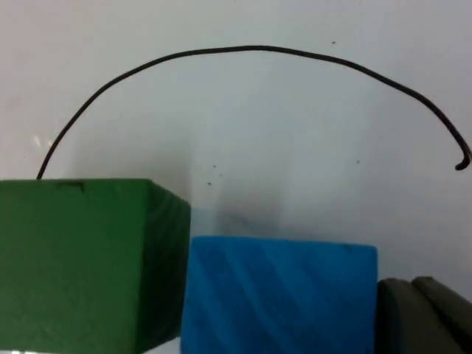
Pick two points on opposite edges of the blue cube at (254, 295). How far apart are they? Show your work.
Actual span: about 4.8 cm
Opposite edges: (186, 295), (376, 295)
Span in the image = 376 - 186 = 190 px
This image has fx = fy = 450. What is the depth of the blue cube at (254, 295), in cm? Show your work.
Depth = focal length * actual span / span in the image = 450 * 4.8 / 190 = 11.4 cm
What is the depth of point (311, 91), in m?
0.179
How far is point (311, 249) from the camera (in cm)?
11.8
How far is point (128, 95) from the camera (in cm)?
19.1
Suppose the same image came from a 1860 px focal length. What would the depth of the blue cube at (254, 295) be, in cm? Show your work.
Depth = focal length * actual span / span in the image = 1860 * 4.8 / 190 = 47.0 cm
